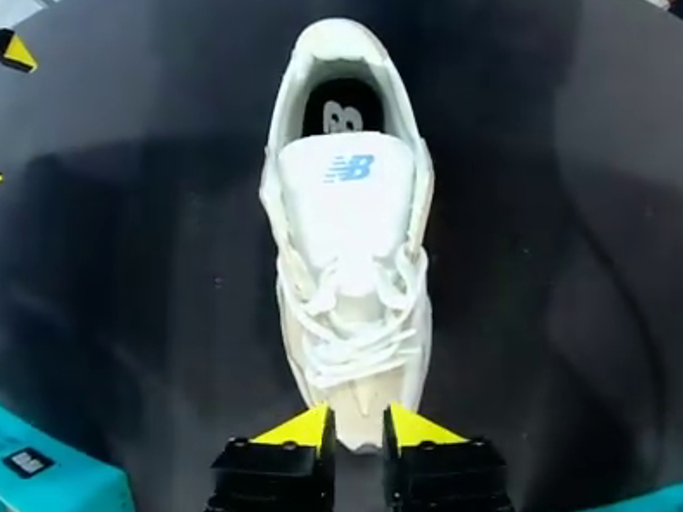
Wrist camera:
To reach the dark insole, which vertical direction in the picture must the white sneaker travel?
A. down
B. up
B
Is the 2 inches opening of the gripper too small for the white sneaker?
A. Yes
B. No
A
